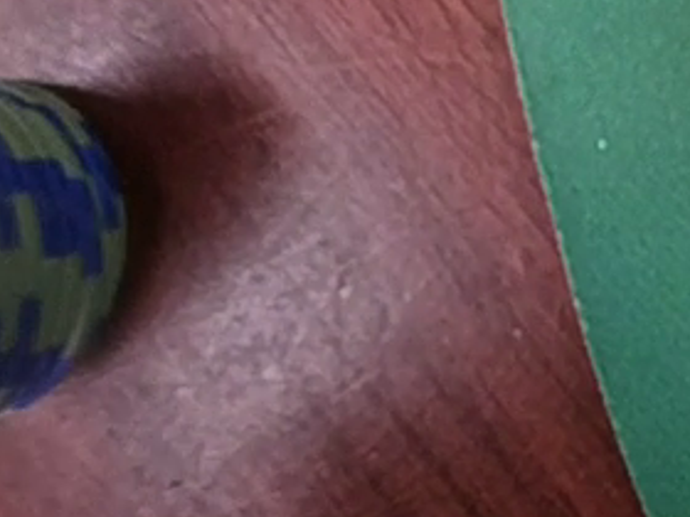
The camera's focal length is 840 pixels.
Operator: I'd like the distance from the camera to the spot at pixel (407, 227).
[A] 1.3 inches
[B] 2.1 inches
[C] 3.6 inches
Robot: C
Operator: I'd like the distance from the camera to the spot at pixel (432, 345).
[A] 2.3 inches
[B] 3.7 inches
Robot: B
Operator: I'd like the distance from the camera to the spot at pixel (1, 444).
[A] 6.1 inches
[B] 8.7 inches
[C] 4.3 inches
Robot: C
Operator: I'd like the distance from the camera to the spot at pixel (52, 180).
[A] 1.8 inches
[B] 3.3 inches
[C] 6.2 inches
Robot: B
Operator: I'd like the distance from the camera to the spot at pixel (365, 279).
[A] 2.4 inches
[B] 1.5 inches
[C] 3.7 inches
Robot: C
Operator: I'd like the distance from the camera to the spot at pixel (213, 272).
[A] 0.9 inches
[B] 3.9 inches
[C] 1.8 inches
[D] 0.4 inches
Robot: B
